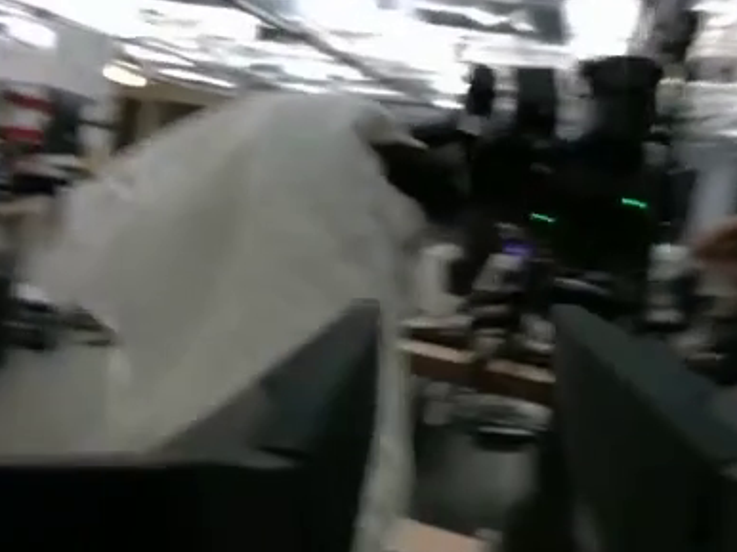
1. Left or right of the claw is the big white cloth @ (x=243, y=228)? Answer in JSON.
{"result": "left"}
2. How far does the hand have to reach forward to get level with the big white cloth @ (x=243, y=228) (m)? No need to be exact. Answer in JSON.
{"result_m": 0.25}
